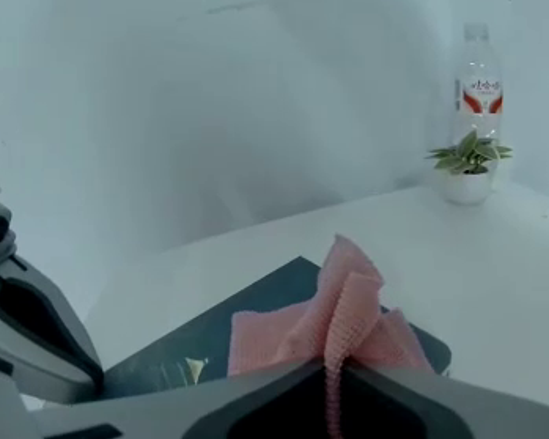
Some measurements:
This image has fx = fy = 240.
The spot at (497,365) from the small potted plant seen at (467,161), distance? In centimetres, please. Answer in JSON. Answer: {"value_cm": 21.6}
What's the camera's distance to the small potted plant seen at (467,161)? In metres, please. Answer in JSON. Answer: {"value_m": 0.205}
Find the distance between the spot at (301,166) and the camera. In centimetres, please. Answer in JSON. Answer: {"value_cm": 39.1}
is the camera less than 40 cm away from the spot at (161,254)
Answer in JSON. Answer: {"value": true}
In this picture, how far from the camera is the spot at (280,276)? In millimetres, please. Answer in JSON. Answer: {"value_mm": 191}
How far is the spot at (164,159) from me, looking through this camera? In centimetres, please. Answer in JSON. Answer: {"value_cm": 37.6}
